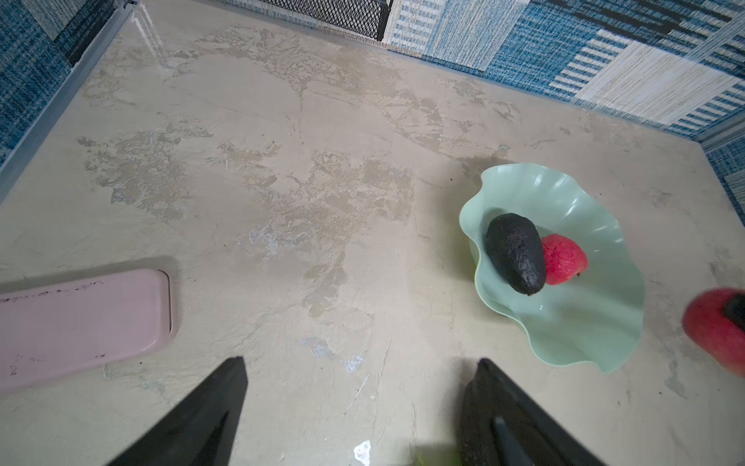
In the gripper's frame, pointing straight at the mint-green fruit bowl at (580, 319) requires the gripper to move down.
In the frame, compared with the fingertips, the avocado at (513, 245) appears higher.
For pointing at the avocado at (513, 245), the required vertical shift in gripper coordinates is down.
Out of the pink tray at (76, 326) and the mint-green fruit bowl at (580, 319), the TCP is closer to the pink tray.
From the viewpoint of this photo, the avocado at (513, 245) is 31 cm away.
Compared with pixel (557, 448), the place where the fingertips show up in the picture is higher.
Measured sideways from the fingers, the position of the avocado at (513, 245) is 19 cm to the right.
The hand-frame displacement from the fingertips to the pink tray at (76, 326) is 22 cm to the left, 7 cm down and 9 cm forward.
